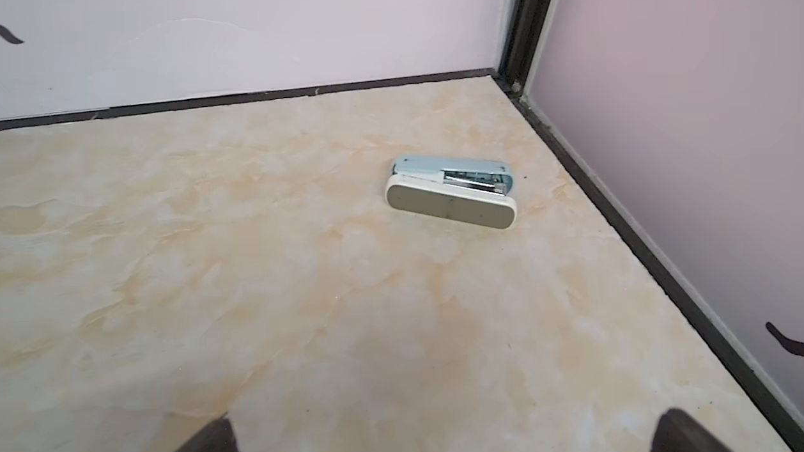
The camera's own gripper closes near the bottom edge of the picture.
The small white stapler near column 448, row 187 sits 25.5 centimeters from the gripper's fingertips.
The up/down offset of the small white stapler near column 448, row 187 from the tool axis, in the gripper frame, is 5.9 centimeters down.
